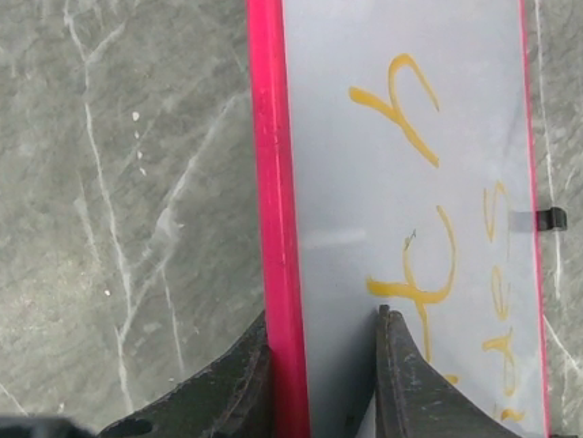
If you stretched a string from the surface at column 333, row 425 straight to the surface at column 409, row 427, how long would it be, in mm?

I get 45mm.

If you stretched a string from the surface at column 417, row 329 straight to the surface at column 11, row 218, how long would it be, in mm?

I get 230mm.

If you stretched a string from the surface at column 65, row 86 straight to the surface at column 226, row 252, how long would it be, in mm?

I get 119mm.

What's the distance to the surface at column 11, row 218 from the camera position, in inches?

12.3in.

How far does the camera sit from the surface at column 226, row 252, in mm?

That's 335mm.

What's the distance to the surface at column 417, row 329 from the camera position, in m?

It's 0.167m away.

